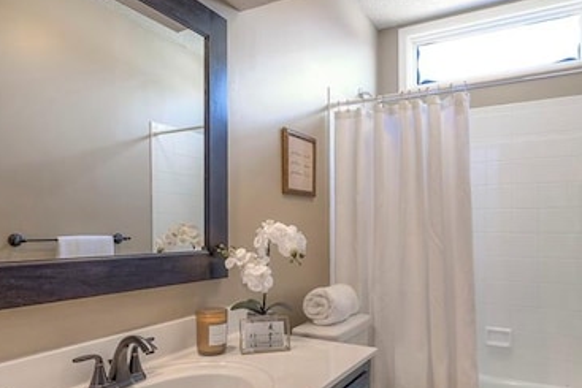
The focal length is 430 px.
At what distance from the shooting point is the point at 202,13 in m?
1.51

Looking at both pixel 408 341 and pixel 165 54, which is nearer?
pixel 165 54

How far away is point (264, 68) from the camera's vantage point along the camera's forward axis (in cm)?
183

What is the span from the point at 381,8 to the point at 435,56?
18.9 inches

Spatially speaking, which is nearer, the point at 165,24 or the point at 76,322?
the point at 76,322

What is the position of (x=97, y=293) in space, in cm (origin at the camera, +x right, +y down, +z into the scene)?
(-49, 26, 110)

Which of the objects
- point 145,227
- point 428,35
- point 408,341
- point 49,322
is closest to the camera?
point 49,322

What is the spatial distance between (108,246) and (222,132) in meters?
0.58

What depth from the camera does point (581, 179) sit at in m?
2.36

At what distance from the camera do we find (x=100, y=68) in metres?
1.23

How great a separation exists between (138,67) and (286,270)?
0.98 m

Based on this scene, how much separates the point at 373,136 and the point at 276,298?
0.95 metres

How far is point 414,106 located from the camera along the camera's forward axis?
206 centimetres

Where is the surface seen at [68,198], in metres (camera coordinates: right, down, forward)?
(-0.55, 0.02, 1.11)

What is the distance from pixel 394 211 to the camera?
205cm

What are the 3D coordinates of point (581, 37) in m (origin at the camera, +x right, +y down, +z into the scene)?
(1.70, -0.90, 2.49)

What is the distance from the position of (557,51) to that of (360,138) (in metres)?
1.42

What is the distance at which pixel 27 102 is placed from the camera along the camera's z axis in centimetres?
106

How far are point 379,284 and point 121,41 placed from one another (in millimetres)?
1471

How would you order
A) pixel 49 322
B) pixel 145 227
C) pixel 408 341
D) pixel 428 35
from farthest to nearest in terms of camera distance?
1. pixel 428 35
2. pixel 408 341
3. pixel 145 227
4. pixel 49 322

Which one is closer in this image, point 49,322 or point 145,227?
point 49,322

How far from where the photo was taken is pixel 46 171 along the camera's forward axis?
3.52ft

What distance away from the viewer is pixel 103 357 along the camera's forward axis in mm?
1098
